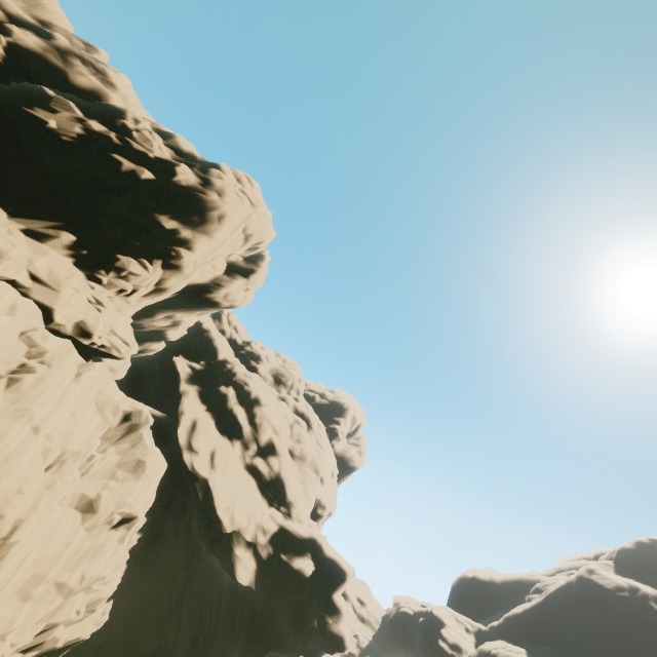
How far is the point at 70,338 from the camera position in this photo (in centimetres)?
1509

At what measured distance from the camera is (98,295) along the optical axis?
1706 cm

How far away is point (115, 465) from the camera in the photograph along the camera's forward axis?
1806 centimetres

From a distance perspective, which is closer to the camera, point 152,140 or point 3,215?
point 3,215

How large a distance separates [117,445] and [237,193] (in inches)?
745

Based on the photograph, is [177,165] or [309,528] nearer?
[177,165]

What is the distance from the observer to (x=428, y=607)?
6206 centimetres

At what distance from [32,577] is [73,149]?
2047cm

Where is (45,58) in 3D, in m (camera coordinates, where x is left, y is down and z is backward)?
(18.83, -18.01, -21.88)

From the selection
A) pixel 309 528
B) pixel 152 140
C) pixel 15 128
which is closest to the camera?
pixel 15 128

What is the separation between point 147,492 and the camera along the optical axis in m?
20.0

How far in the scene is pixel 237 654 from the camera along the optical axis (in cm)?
2283

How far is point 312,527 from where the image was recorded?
30.2 meters

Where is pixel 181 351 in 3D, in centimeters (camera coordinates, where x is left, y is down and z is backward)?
(1843, 289, -4109)

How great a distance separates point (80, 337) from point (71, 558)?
439 inches

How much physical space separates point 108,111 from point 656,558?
9828cm

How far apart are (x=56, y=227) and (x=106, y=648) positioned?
2317cm

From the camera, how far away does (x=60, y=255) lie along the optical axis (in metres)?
16.2

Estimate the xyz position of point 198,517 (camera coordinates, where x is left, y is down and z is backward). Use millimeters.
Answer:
(9778, 14261, -24734)

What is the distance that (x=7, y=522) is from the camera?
11.6 metres

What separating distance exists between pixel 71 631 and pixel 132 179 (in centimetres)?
2398

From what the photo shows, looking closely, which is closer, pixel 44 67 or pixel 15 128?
pixel 15 128

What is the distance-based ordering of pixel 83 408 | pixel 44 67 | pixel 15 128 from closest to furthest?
pixel 83 408 < pixel 15 128 < pixel 44 67
